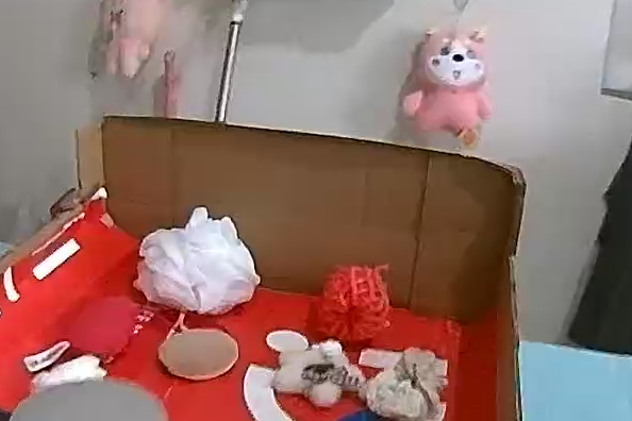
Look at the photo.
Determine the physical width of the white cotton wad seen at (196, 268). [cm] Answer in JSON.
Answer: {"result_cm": 8.5}
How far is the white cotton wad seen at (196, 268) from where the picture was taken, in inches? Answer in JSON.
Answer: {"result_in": 19.0}
